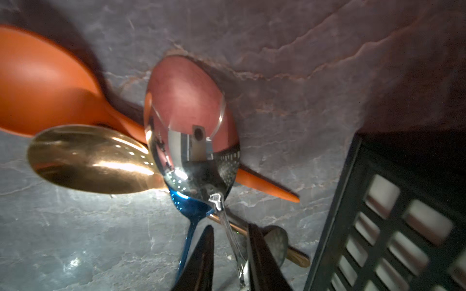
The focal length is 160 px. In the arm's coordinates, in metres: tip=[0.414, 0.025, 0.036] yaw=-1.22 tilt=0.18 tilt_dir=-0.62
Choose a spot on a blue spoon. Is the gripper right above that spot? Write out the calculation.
Blue spoon: at (189, 204)
Going straight down, the gripper lands at: (226, 205)
Error right in the picture ≈ -0.023 m
Error up in the picture ≈ 0.016 m
Picture right, in the arm's axes = (cos(yaw), sin(yaw)) = (cos(-1.22), sin(-1.22)) = (0.344, -0.939)
Picture up, in the arm's axes = (-sin(yaw), cos(yaw)) = (0.939, 0.344)
Move = error right * picture right + error up * picture up = -0.023 * (0.344, -0.939) + 0.016 * (0.939, 0.344) = (0.007, 0.027) m
New position = tip + move = (0.414, 0.025) + (0.007, 0.027) = (0.421, 0.052) m
Distance to move = sqrt(0.007^2 + 0.027^2) = 0.028 m
Lined up (within 0.02 m)? 0.028 >= 0.02, so no
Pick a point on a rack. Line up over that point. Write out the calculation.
Rack: at (390, 214)
Going straight down, the gripper lands at: (226, 205)
Error right in the picture ≈ 0.088 m
Error up in the picture ≈ 0.015 m (measured in the arm's xy plane; from this camera angle, the point appears below the landing spot)
Picture right, in the arm's axes = (cos(yaw), sin(yaw)) = (cos(-1.22), sin(-1.22)) = (0.344, -0.939)
Picture up, in the arm's axes = (-sin(yaw), cos(yaw)) = (0.939, 0.344)
Move = error right * picture right + error up * picture up = 0.088 * (0.344, -0.939) + 0.015 * (0.939, 0.344) = (0.044, -0.077) m
New position = tip + move = (0.414, 0.025) + (0.044, -0.077) = (0.458, -0.052) m
Distance to move = sqrt(0.044^2 + (-0.077)^2) = 0.089 m
Lined up before moving (within 0.02 m)? 0.089 >= 0.02, so no
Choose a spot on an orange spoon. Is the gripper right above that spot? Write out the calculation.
Orange spoon: at (45, 83)
Going straight down, the gripper lands at: (226, 205)
Error right in the picture ≈ -0.081 m
Error up in the picture ≈ 0.078 m
Picture right, in the arm's axes = (cos(yaw), sin(yaw)) = (cos(-1.22), sin(-1.22)) = (0.344, -0.939)
Picture up, in the arm's axes = (-sin(yaw), cos(yaw)) = (0.939, 0.344)
Move = error right * picture right + error up * picture up = -0.081 * (0.344, -0.939) + 0.078 * (0.939, 0.344) = (0.045, 0.103) m
New position = tip + move = (0.414, 0.025) + (0.045, 0.103) = (0.459, 0.128) m
Distance to move = sqrt(0.045^2 + 0.103^2) = 0.112 m
Lined up (within 0.02 m)? 0.112 >= 0.02, so no
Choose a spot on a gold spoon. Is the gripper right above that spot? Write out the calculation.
Gold spoon: at (88, 158)
Going straight down, the gripper lands at: (226, 205)
Error right in the picture ≈ -0.070 m
Error up in the picture ≈ 0.045 m
Picture right, in the arm's axes = (cos(yaw), sin(yaw)) = (cos(-1.22), sin(-1.22)) = (0.344, -0.939)
Picture up, in the arm's axes = (-sin(yaw), cos(yaw)) = (0.939, 0.344)
Move = error right * picture right + error up * picture up = -0.070 * (0.344, -0.939) + 0.045 * (0.939, 0.344) = (0.018, 0.081) m
New position = tip + move = (0.414, 0.025) + (0.018, 0.081) = (0.432, 0.106) m
Distance to move = sqrt(0.018^2 + 0.081^2) = 0.083 m
Lined up (within 0.02 m)? 0.083 >= 0.02, so no
